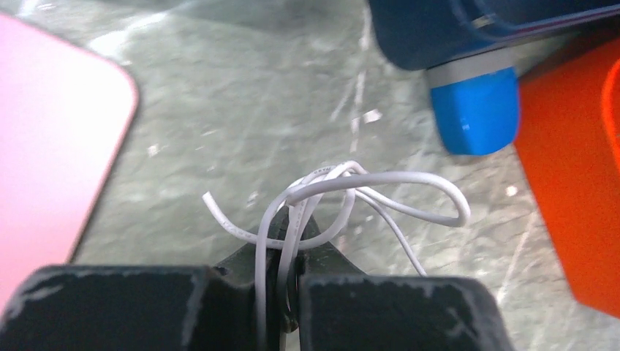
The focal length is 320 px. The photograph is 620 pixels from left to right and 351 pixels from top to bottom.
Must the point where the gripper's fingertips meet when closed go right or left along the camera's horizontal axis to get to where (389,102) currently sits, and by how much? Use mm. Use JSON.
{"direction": "right", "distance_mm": 49}

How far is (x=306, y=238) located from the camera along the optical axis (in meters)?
0.102

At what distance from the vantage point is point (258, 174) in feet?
0.482

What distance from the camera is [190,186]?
0.450ft

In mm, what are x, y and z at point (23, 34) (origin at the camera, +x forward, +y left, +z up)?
(112, 103, 51)

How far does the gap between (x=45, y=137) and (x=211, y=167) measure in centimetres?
6.1

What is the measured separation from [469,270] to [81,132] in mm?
215

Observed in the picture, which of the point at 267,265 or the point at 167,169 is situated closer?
the point at 267,265

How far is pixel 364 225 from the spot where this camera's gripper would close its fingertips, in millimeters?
41

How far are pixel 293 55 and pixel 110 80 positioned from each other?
0.254 ft

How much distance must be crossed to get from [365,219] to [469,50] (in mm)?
92

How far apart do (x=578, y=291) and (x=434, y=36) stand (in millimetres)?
219

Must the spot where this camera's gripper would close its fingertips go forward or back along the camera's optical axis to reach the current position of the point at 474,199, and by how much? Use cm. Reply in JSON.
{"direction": "forward", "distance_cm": 4.2}

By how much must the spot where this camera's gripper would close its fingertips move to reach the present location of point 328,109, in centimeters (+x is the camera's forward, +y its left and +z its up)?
(0.7, -1.6, 5.1)

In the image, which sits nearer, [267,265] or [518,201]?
[267,265]

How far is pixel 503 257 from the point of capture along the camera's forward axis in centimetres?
20.4

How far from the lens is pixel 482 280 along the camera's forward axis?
200 millimetres

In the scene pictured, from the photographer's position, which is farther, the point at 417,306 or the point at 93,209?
the point at 93,209

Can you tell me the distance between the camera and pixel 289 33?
147 mm

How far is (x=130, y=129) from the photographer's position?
5.03 inches

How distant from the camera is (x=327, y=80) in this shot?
15.5 cm

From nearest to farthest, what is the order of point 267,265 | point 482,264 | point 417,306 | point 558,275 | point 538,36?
point 417,306 → point 267,265 → point 538,36 → point 482,264 → point 558,275

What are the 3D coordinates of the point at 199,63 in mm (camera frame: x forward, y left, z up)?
(135, 47, 49)

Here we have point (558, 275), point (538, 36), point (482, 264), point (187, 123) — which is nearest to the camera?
point (187, 123)

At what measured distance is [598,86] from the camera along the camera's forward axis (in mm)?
148

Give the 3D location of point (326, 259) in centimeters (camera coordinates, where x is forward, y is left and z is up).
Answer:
(8.5, -0.5, -2.2)

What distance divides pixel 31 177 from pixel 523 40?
0.223 metres
